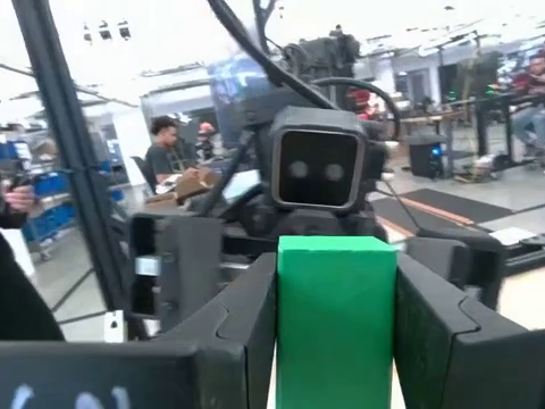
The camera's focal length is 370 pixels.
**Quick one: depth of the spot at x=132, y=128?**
4189 millimeters

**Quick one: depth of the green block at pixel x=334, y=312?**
89 millimeters

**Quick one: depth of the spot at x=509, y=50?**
4231 millimeters

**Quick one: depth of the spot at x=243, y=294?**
77 millimeters

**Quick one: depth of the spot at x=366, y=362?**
89 millimeters

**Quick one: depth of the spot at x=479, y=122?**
4487 millimeters

